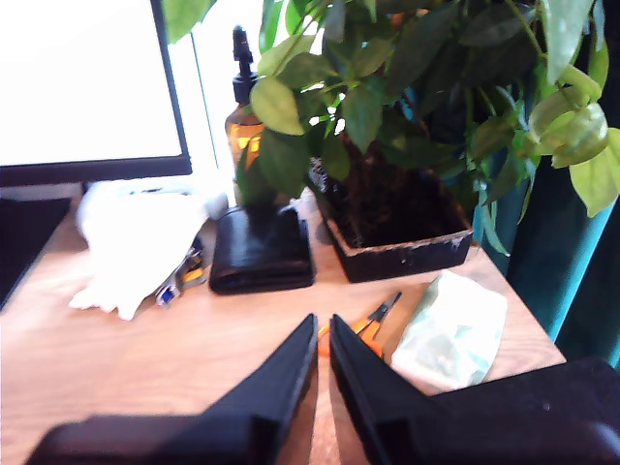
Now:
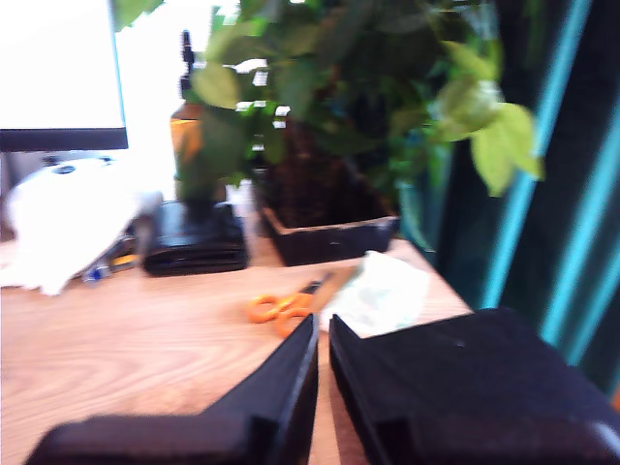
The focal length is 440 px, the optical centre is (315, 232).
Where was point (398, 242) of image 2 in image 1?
[471, 251]
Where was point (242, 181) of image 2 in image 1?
[305, 189]
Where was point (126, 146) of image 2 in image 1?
[189, 172]
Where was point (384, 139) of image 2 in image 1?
[462, 145]
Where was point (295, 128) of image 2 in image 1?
hidden
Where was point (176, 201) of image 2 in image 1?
[239, 209]
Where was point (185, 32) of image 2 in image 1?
[239, 29]
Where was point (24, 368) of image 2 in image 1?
[108, 404]
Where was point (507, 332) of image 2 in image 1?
[600, 393]
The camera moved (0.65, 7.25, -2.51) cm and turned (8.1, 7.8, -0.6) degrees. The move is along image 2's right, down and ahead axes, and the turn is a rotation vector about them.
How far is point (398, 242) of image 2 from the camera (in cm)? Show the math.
In image 1: (471, 251)
Lens distortion: small
Corrected for the turn = (471, 251) rotated by (-8.1, -7.8, 0.6) degrees = (408, 314)
Parallax in y = 314 - 242 = 72 px
Pixels from centre = 314 - 232 = 82 px
Depth = (focal length × move down - pixels from centre × move ahead) / parallax = (440 × 7.25 - 82 × (-2.51)) / 72 = (3190 - (-205.82)) / 72 = 3395.82 / 72 = 47.2 cm
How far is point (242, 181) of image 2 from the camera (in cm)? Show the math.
In image 1: (305, 189)
Lens distortion: small
Corrected for the turn = (305, 189) rotated by (-8.1, -7.8, 0.6) degrees = (245, 251)
Parallax in y = 251 - 181 = 70 px
Pixels from centre = 251 - 232 = 19 px
Depth = (focal length × move down - pixels from centre × move ahead) / parallax = (440 × 7.25 - 19 × (-2.51)) / 70 = (3190 - (-47.69)) / 70 = 3237.69 / 70 = 46.3 cm
